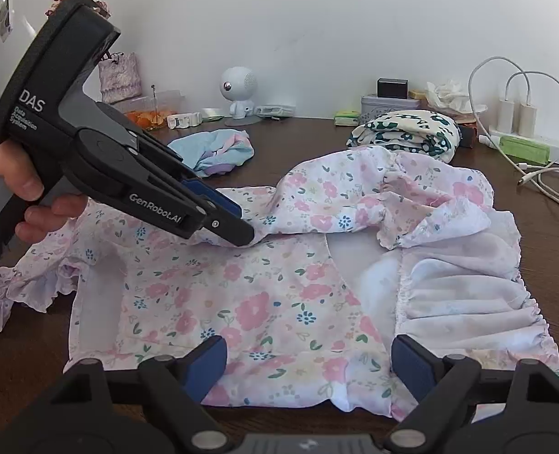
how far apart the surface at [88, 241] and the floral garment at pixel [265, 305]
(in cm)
17.2

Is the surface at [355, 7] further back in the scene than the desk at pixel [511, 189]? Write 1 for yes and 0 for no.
1

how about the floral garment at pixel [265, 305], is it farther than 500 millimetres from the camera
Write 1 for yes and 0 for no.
0

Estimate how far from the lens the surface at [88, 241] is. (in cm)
26.3

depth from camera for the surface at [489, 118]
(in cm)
50.0

